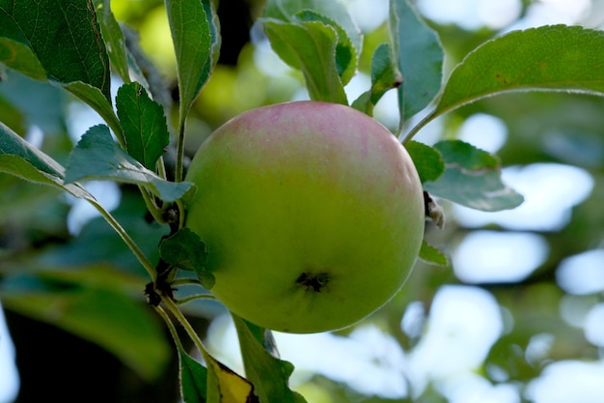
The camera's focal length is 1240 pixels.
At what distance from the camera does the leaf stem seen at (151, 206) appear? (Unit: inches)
15
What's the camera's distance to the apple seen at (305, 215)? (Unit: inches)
14
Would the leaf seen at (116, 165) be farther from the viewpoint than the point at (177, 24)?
no
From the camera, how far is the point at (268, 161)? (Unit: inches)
14
